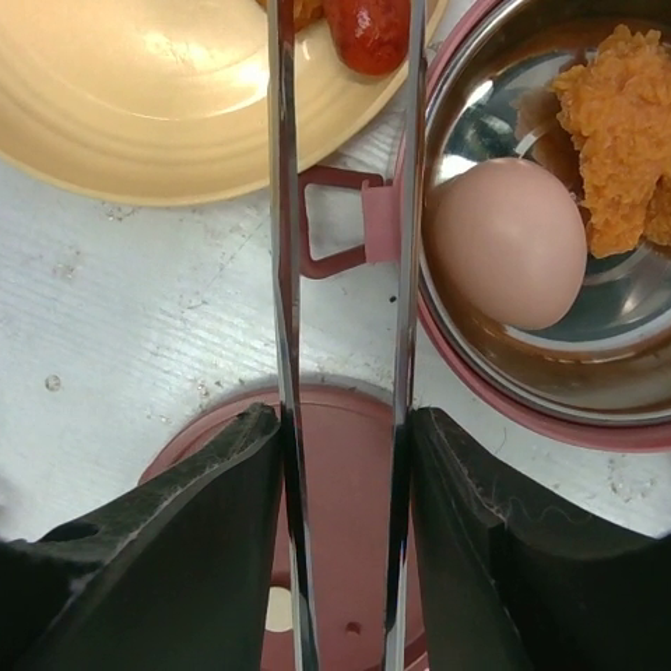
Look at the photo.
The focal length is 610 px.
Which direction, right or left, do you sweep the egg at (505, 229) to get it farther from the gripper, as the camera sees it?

right

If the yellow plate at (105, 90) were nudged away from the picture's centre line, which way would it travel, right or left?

left

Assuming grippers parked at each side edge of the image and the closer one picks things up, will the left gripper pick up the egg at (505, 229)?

no

